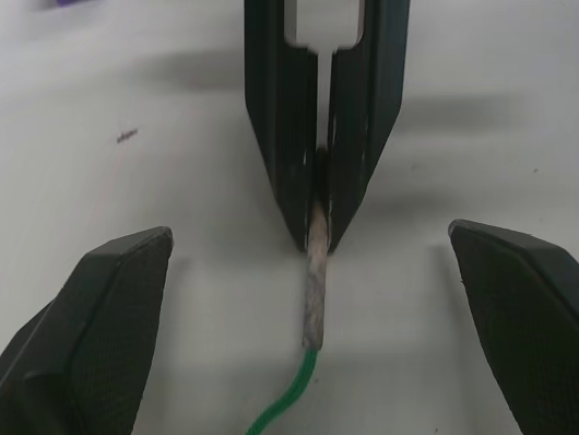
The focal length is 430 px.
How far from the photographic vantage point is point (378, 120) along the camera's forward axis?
0.09 meters

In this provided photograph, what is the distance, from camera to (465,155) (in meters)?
0.12

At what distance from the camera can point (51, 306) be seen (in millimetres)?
64

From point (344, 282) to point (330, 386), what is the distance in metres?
0.03

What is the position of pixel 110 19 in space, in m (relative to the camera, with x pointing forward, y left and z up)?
(0.171, 0.074, 0.082)

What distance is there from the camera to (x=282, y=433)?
0.10m

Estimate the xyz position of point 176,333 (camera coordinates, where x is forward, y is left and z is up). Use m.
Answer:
(0.108, 0.028, -0.029)

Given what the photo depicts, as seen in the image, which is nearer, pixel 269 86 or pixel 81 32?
pixel 269 86

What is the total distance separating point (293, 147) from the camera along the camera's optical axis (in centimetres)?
9.5

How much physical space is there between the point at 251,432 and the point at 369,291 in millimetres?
43

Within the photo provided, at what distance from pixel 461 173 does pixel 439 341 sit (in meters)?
0.05

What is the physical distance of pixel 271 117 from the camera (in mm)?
93

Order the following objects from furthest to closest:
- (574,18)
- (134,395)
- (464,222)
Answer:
(574,18) → (464,222) → (134,395)

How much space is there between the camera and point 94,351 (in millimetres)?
62

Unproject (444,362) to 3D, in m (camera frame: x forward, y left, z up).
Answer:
(0.101, -0.035, -0.033)

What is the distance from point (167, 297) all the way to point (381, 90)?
0.07m

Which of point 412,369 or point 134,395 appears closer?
point 134,395

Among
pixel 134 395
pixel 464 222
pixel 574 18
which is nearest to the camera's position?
pixel 134 395

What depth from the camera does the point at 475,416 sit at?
0.10m

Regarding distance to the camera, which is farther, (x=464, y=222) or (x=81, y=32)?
(x=81, y=32)

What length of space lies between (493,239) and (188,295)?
7.3 centimetres

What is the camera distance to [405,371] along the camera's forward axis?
3.95 inches
